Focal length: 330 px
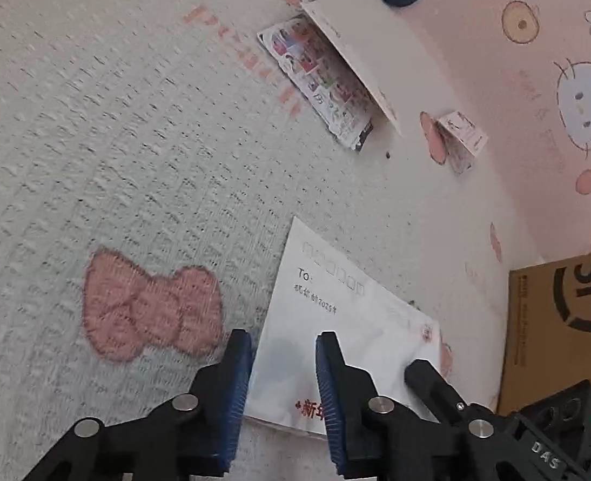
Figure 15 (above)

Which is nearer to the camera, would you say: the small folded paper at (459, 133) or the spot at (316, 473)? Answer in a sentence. The small folded paper at (459, 133) and the spot at (316, 473) differ in depth, and the closer of them is the spot at (316, 473).
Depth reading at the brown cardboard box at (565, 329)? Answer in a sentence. From where the picture was taken, the brown cardboard box at (565, 329) is about 315 millimetres away.
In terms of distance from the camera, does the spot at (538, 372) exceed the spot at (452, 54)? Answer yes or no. No
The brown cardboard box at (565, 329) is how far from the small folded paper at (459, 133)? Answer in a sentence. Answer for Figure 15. The 3D distance between the small folded paper at (459, 133) and the brown cardboard box at (565, 329) comes to 288 millimetres.
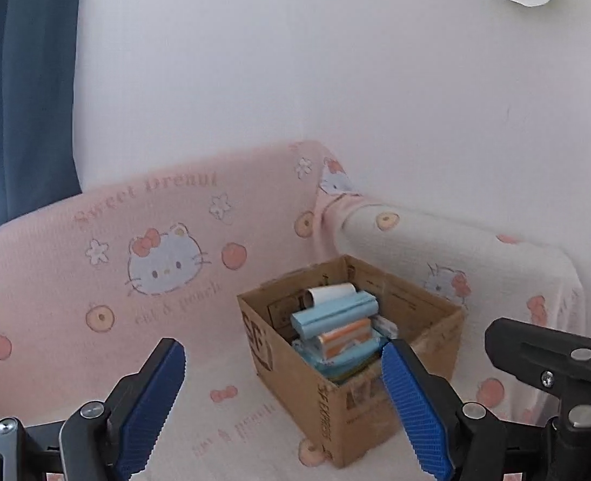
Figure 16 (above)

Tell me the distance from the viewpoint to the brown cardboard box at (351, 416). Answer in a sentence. The distance from the camera to the brown cardboard box at (351, 416) is 374 millimetres.
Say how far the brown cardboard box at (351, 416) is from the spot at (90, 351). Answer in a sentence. Measured in 3D, the distance from the brown cardboard box at (351, 416) to the spot at (90, 351) is 591 millimetres.
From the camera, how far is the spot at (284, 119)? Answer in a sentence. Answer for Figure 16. The distance from the camera to the spot at (284, 119) is 894 millimetres.
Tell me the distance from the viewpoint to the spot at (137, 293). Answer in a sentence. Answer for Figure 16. The camera sees the spot at (137, 293) at a depth of 680 millimetres.
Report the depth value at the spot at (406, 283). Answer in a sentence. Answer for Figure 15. Seen from the camera, the spot at (406, 283) lies at a depth of 212 millimetres.
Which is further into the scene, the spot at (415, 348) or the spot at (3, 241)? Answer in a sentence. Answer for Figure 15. Looking at the spot at (415, 348) and the spot at (3, 241), the one further back is the spot at (415, 348).
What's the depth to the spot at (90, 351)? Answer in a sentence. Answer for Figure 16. The spot at (90, 351) sits 615 millimetres from the camera.
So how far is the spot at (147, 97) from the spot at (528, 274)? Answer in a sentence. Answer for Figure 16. In the real scene, the spot at (147, 97) and the spot at (528, 274) are separated by 890 millimetres, point to point.
